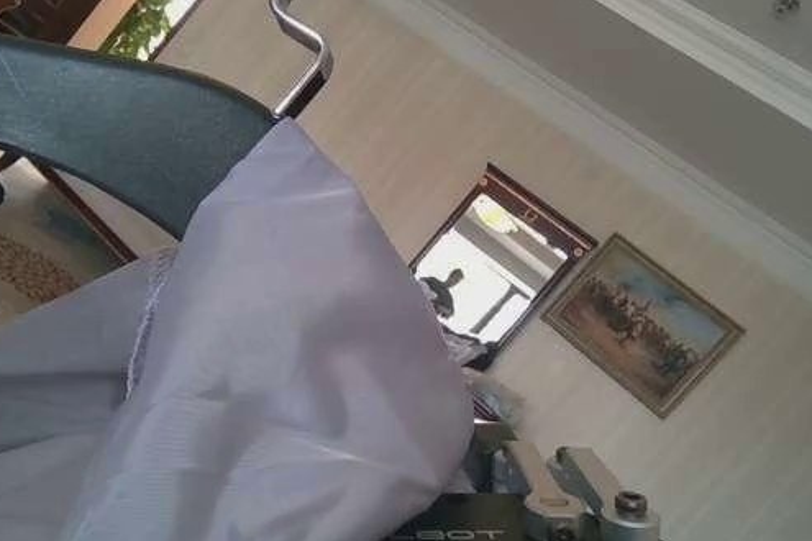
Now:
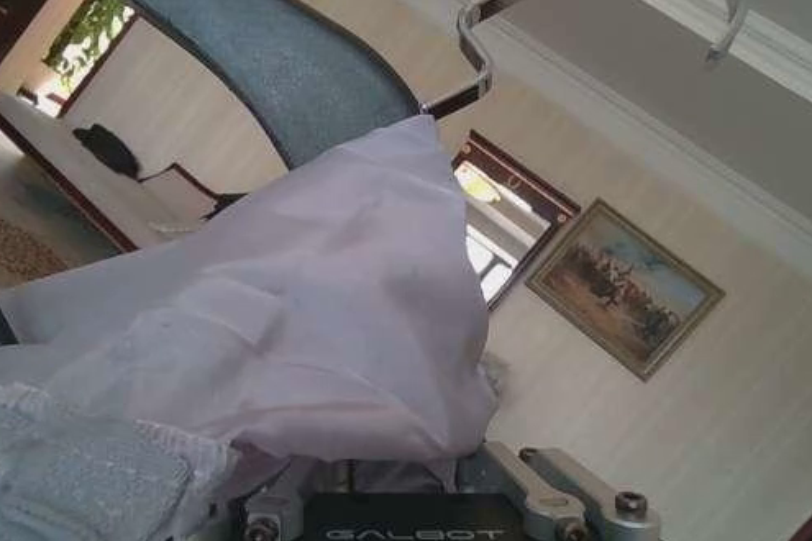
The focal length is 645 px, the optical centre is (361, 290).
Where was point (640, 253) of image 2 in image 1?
[658, 288]
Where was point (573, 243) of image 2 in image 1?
[590, 277]
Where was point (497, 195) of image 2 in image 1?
[515, 227]
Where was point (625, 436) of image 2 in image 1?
[643, 475]
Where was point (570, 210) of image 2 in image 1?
[586, 244]
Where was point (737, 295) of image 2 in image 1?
[758, 333]
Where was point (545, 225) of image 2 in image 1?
[562, 257]
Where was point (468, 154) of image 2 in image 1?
[485, 187]
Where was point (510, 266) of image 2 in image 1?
[528, 297]
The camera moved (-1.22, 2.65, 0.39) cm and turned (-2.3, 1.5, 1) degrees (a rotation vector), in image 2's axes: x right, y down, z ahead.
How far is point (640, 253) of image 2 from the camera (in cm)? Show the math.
Same point in image 1: (658, 288)
Lens distortion: small
Without the rotation = (658, 288) rotated by (2.3, -1.5, -1) degrees = (638, 257)
Disparity in y = 257 - 253 = 4 px, too small to triangulate
Estimated depth: about 341.8 cm
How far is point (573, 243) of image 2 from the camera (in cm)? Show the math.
Same point in image 1: (590, 277)
Lens distortion: small
Without the rotation = (590, 277) rotated by (2.3, -1.5, -1) degrees = (571, 247)
Disparity in y = 247 - 243 = 4 px, too small to triangulate
Estimated depth: about 350.5 cm
